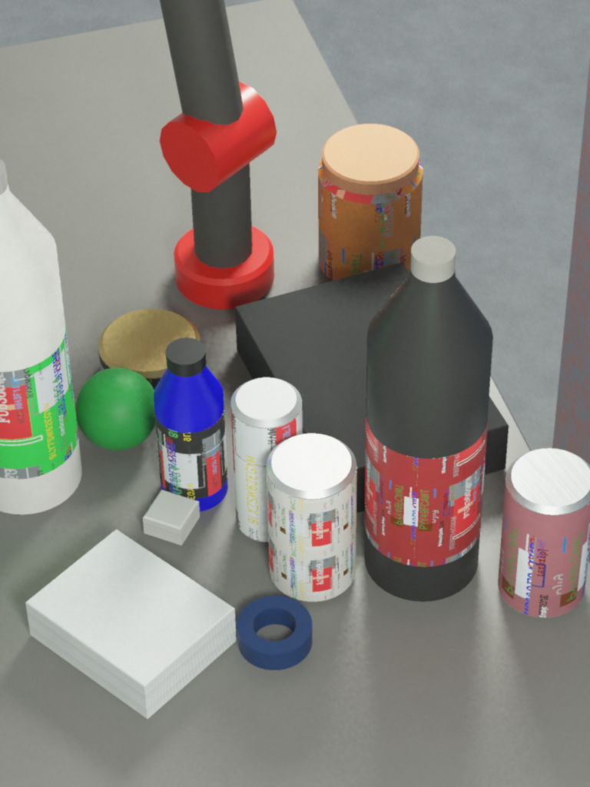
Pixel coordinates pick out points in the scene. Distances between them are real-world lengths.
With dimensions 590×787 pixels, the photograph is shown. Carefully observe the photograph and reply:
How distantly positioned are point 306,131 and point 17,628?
2.114 feet

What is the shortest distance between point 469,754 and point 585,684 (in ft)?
0.353

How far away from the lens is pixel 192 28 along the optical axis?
1744 millimetres

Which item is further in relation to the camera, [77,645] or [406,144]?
[406,144]

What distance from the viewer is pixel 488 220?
3.361 metres

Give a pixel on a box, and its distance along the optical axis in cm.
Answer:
(131, 622), 161.2 cm

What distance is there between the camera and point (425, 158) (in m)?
3.471

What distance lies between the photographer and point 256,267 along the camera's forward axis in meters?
1.900

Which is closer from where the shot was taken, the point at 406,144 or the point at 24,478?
the point at 24,478

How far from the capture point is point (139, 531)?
5.674ft

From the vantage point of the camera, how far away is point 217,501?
5.730ft

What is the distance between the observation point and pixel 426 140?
11.498ft

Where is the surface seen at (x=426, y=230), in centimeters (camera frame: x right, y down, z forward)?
(19.9, -24.6, 334.4)

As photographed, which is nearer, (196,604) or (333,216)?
(196,604)

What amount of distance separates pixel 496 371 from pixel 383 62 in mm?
756

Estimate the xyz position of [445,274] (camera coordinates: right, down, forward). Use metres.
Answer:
(0.102, -0.080, 1.488)

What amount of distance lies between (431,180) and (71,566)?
6.158 feet

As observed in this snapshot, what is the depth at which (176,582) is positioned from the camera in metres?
1.639

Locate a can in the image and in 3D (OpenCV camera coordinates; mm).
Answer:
(312, 517), at (13, 90, 1604)
